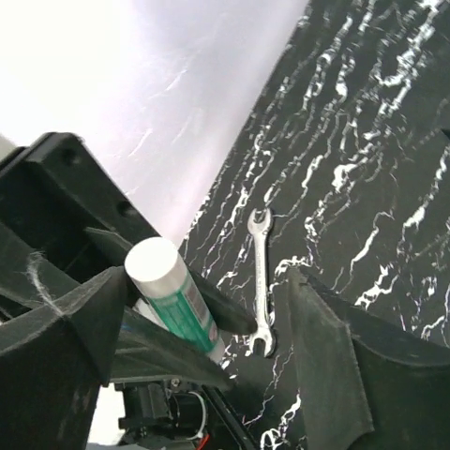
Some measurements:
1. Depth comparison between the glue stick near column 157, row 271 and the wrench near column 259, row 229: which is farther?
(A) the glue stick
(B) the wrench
B
